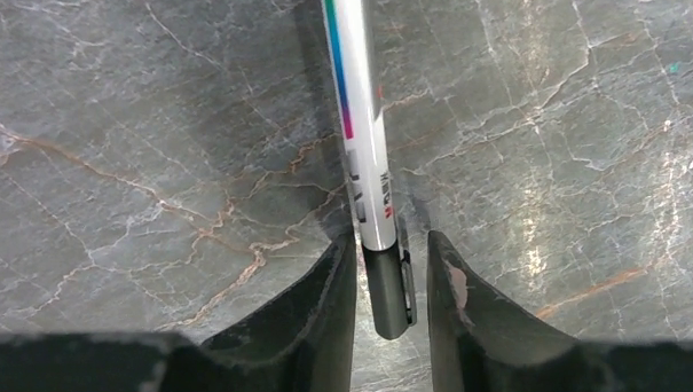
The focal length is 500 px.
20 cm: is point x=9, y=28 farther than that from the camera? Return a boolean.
false
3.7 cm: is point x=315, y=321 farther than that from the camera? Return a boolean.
true
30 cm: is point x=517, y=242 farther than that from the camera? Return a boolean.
false
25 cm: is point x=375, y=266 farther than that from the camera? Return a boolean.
false
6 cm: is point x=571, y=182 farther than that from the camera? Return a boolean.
true
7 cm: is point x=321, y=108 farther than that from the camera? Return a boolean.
true
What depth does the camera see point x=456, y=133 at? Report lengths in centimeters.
13.0 cm
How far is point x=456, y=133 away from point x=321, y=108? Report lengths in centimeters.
3.6 cm
